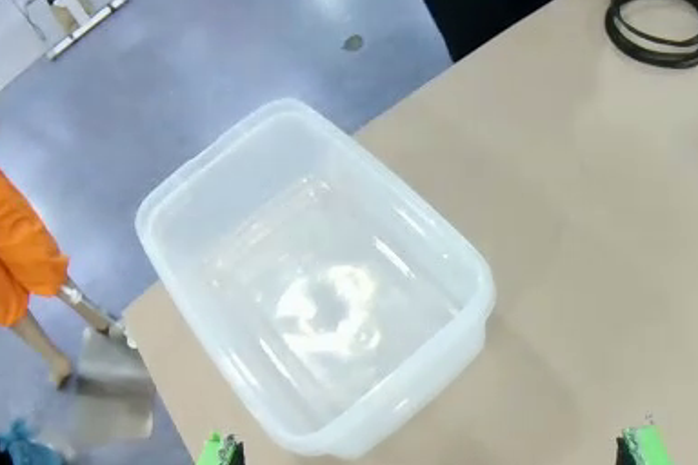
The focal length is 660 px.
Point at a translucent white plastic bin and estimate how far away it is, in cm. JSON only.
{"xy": [339, 302], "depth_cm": 63.7}
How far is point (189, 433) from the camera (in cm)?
60.6
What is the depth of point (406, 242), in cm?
61.6
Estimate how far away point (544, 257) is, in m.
0.62
